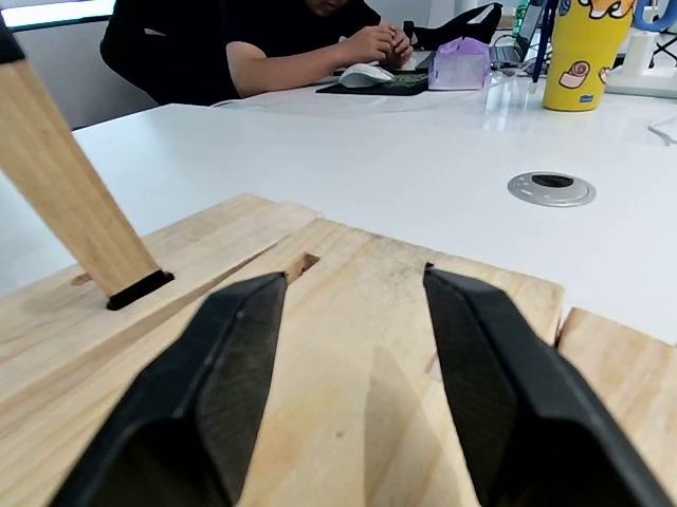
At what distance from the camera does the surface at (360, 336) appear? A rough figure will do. The range from the camera to the surface at (360, 336) is 12 centimeters.
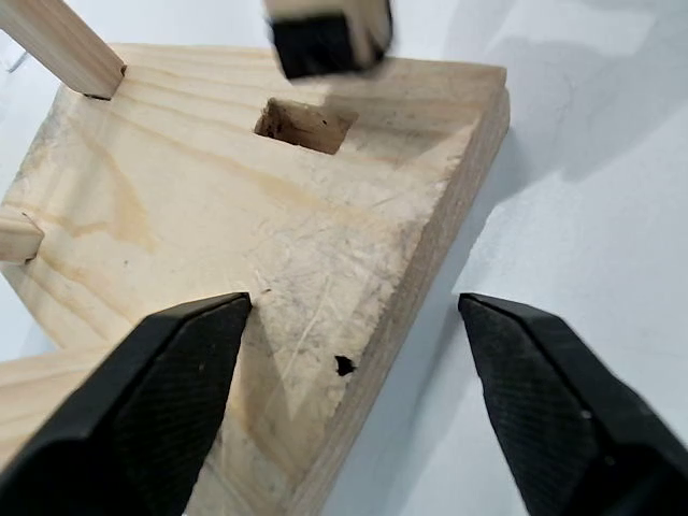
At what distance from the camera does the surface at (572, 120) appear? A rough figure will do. The range from the camera to the surface at (572, 120) is 11 centimeters.
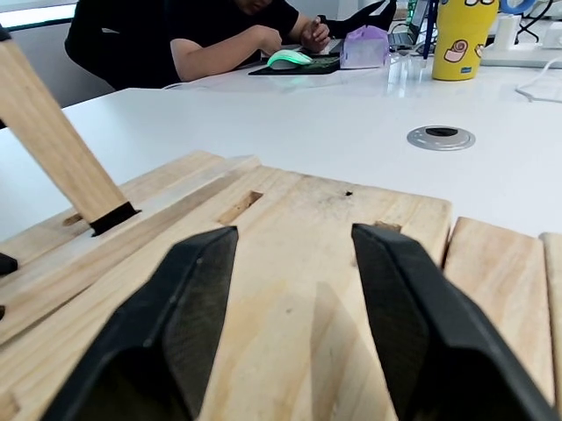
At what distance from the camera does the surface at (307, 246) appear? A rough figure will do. The range from the camera to the surface at (307, 246) is 13 centimeters.
